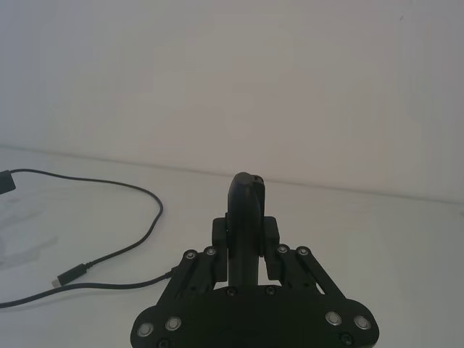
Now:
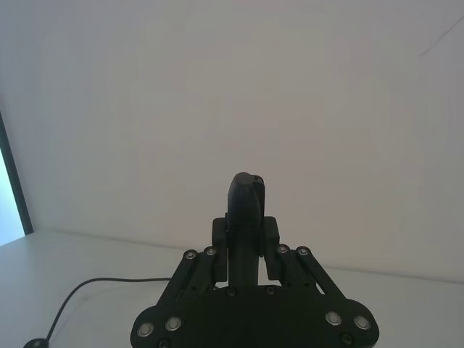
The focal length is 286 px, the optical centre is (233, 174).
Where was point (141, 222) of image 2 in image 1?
[78, 132]
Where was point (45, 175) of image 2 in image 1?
out of view
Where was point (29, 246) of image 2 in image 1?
out of view
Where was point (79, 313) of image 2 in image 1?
[8, 208]
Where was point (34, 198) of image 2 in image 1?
out of view
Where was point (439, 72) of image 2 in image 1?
out of view
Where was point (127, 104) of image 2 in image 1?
out of view
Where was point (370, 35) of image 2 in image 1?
out of view
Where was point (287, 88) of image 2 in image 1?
out of view
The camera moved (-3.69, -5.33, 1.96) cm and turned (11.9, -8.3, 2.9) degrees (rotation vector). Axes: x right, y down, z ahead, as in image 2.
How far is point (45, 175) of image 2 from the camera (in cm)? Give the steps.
In image 1: out of view, so can't triangulate
Depth ≈ 70.7 cm
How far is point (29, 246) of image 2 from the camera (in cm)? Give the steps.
In image 1: out of view, so can't triangulate
Depth ≈ 64.6 cm
